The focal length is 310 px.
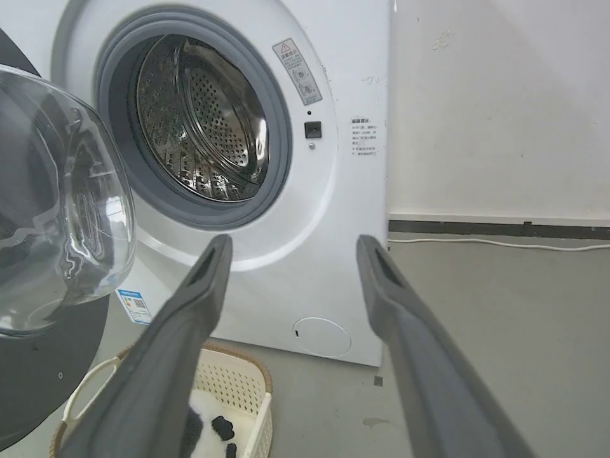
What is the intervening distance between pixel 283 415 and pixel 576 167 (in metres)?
0.92

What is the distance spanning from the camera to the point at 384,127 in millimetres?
371

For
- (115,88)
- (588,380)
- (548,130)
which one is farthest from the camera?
(548,130)

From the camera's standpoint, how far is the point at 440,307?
0.76 meters

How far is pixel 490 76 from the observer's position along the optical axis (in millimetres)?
755

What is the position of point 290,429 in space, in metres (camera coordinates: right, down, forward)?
(-0.025, 0.354, 0.548)

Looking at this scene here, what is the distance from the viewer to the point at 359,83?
353mm

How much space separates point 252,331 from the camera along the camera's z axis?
25.39 inches

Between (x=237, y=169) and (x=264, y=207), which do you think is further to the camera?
(x=237, y=169)

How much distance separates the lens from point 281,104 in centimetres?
40.7

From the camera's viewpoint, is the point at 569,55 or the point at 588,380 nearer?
the point at 588,380

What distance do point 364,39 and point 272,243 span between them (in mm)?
319

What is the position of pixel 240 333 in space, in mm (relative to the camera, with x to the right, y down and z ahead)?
(-137, 221, 658)

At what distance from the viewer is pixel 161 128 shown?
64.4cm

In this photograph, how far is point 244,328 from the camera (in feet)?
2.12

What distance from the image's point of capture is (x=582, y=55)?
69.3cm

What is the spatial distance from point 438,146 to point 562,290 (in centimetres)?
46.1

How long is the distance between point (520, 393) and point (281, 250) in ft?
1.63

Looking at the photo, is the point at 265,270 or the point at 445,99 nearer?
the point at 265,270

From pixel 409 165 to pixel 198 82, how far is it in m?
0.62

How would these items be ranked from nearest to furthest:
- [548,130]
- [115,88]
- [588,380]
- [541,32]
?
[115,88], [588,380], [541,32], [548,130]

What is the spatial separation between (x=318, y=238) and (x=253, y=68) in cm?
24.8

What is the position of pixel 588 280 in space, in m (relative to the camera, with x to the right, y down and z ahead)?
(0.690, 0.126, 0.775)
